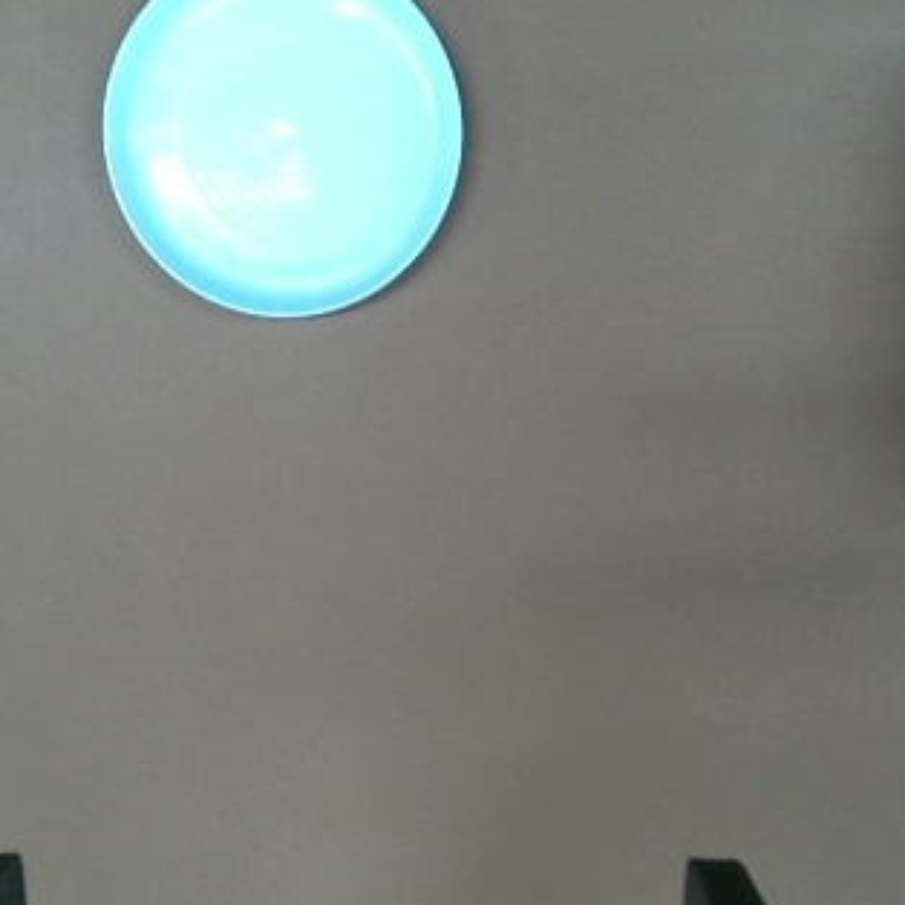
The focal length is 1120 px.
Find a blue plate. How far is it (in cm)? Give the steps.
Position in the image: (283, 128)
Edge pixels: (105, 129), (462, 129)
Size in the image = 462 - 105 = 357 px
True size ≈ 18.5 cm
Depth = focal length × true size / size in the image = 1120 × 18.5 / 357 = 58.0 cm
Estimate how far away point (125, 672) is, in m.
0.655
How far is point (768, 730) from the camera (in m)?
0.654
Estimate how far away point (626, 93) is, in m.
0.582
